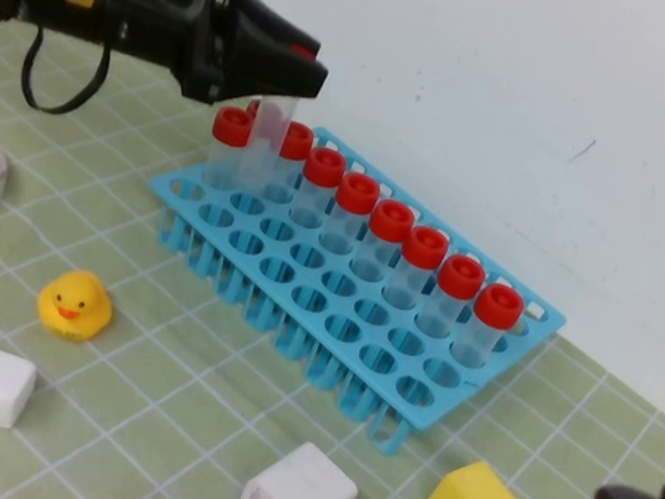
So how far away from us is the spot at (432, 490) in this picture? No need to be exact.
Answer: 58 centimetres
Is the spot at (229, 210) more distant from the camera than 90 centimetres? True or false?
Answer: False
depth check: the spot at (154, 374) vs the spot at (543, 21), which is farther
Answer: The spot at (543, 21)
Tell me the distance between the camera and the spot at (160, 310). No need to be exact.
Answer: 63 centimetres
